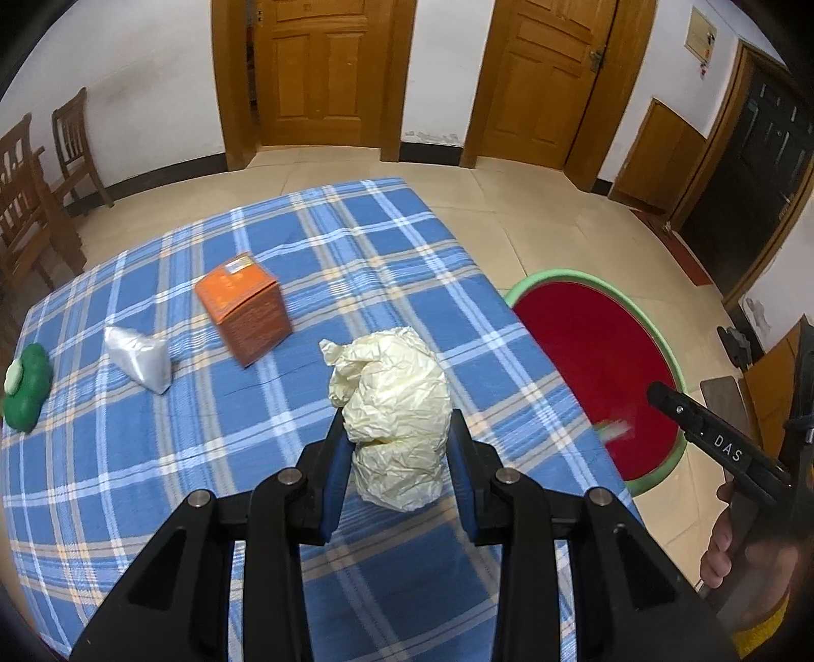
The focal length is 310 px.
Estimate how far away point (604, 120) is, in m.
1.314
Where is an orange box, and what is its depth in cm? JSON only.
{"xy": [244, 311], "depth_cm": 16.0}
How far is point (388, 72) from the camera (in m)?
1.137
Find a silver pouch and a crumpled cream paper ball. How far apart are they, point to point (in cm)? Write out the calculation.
Silver pouch: pixel (140, 359), depth ≈ 15.1 cm
Crumpled cream paper ball: pixel (391, 377), depth ≈ 10.1 cm
Difference across the image ≈ 16.9 cm
Depth difference = 15.1 − 10.1 = 5.0 cm
Total distance = √(difference across the image² + depth difference²) = √(16.9² + 5.0²) = 17.6 cm
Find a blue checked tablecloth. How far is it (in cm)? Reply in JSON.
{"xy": [356, 245], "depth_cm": 26.3}
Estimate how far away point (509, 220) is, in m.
1.305
